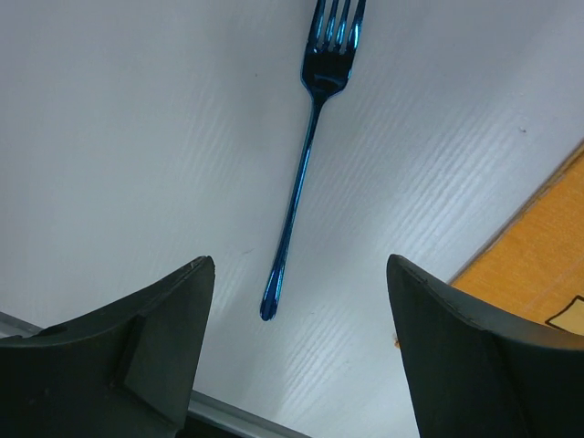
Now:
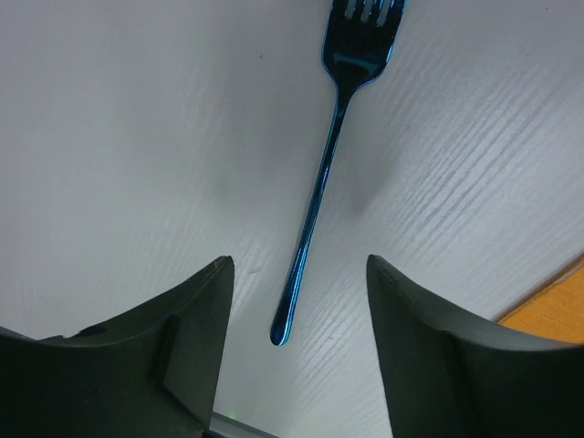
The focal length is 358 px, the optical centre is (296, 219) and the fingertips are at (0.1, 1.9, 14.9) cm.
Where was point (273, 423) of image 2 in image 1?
[262, 405]
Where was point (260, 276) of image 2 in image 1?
[251, 257]
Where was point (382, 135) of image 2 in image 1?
[347, 135]
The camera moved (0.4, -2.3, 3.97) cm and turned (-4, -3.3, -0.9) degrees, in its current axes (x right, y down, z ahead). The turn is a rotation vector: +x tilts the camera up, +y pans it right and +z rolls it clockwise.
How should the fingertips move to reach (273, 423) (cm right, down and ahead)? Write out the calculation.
Match in image 1: (262, 405)
Lens distortion: small
With the camera's turn undone = (262, 405) rotated by (4, 3.3, 0.9) degrees = (281, 373)
Disparity in y = 373 - 423 = -50 px
Pixels from centre = 373 - 219 = 154 px
Depth = (focal length * move down - pixels from centre * move ahead) / disparity = (358 * (-2.3) - 154 * 3.97) / (-50) = (-823.4 - 611.38) / (-50) = -1434.78 / (-50) = 28.7 cm
Right of the camera ~ -1.9 cm
Down from the camera ~ 16.6 cm
Offset = (right, down, depth) - fingertips = (-1.9, 16.6, 28.7) - (0.1, 1.9, 14.9) = (-2.0, 14.7, 13.8) cm
Between the fingers? no
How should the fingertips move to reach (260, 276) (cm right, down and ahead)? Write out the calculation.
Match in image 1: (251, 257)
Lens distortion: small
With the camera's turn undone = (251, 257) rotated by (4, 3.3, 0.9) degrees = (272, 231)
Disparity in y = 231 - 276 = -45 px
Pixels from centre = 231 - 219 = 12 px
Depth = (focal length * move down - pixels from centre * move ahead) / disparity = (358 * (-2.3) - 12 * 3.97) / (-45) = (-823.4 - 47.64) / (-45) = -871.04 / (-45) = 19.4 cm
Right of the camera = (x - centre x) * depth / focal length = (260 - 296) * 19.4 / 358 = -2.0 cm
Down from the camera = (y - centre y) * depth / focal length = (276 - 219) * 19.4 / 358 = 3.1 cm
Offset = (right, down, depth) - fingertips = (-2.0, 3.1, 19.4) - (0.1, 1.9, 14.9) = (-2.1, 1.2, 4.5) cm
Between the fingers? no
